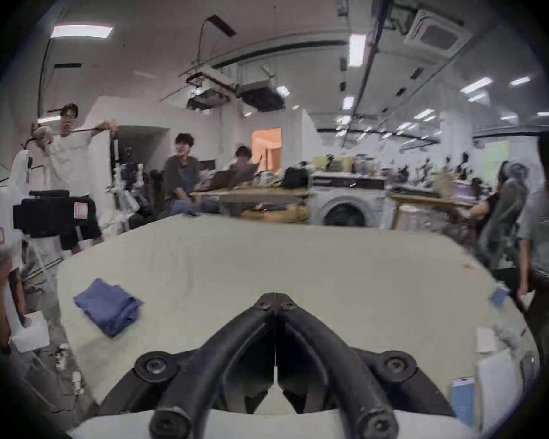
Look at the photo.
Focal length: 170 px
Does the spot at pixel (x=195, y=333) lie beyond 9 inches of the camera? Yes
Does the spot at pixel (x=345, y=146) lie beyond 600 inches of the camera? No
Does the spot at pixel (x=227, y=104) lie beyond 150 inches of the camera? Yes
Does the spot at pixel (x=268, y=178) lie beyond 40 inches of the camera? Yes
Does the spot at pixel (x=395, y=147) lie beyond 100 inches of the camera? Yes
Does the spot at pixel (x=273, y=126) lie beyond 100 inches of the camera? Yes
